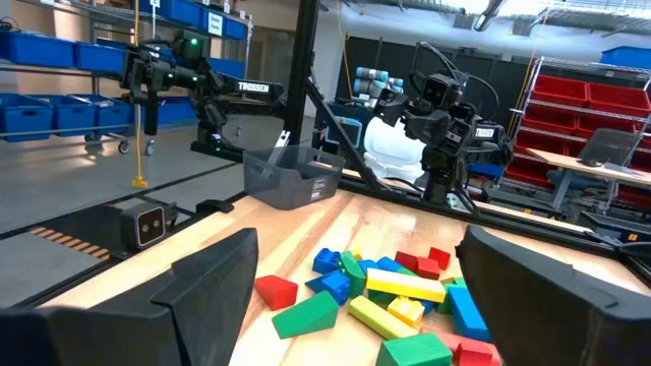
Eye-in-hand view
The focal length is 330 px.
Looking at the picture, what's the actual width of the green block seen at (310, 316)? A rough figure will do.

3 cm

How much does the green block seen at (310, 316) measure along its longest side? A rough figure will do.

7 cm

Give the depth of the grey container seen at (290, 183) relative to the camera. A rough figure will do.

59 cm

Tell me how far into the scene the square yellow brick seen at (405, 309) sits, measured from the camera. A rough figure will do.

36 cm

